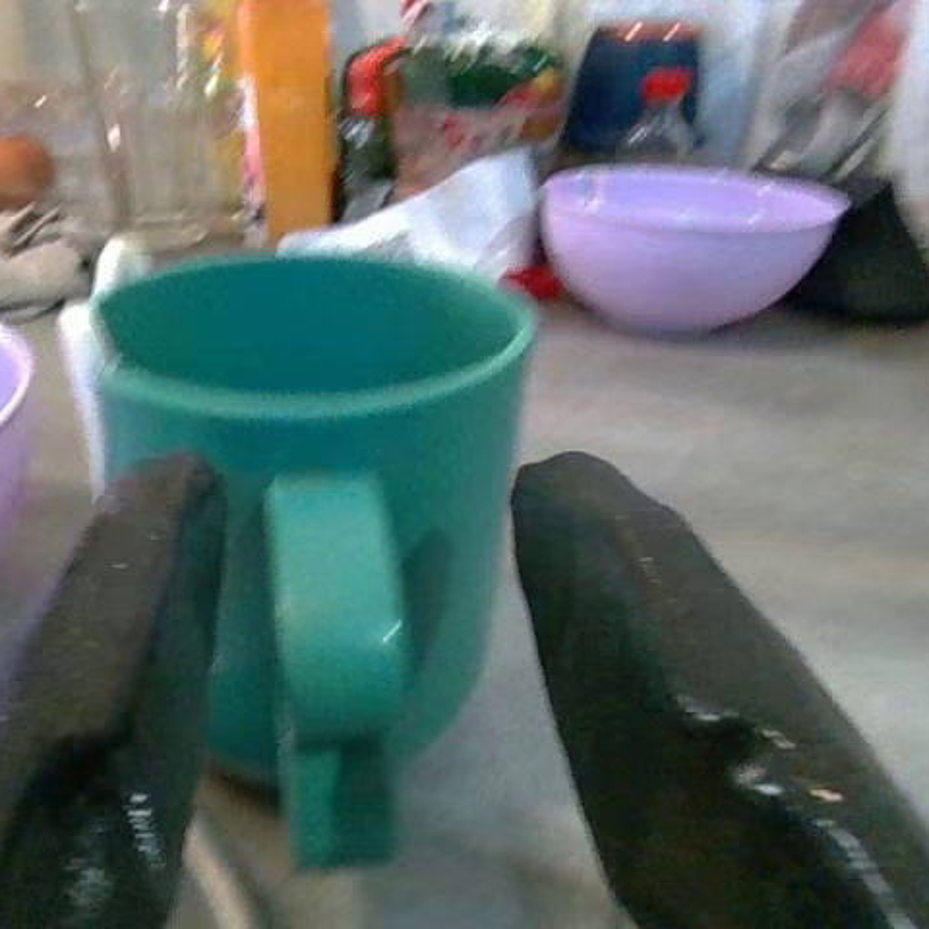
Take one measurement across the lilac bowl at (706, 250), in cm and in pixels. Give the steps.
Actual span ≈ 12.5 cm
Opposite edges: (548, 250), (821, 250)
Apparent span = 821 − 548 = 273 px
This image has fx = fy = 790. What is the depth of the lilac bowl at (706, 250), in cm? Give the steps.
Distance from the camera = focal length × actual span ÷ apparent span = 790 × 12.5 ÷ 273 = 36.2 cm
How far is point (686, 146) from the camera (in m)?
0.446
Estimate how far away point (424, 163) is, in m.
0.466
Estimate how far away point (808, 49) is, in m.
0.434
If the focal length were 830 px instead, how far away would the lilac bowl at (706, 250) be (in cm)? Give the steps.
Distance from the camera = focal length × actual span ÷ apparent span = 830 × 12.5 ÷ 273 = 38.0 cm
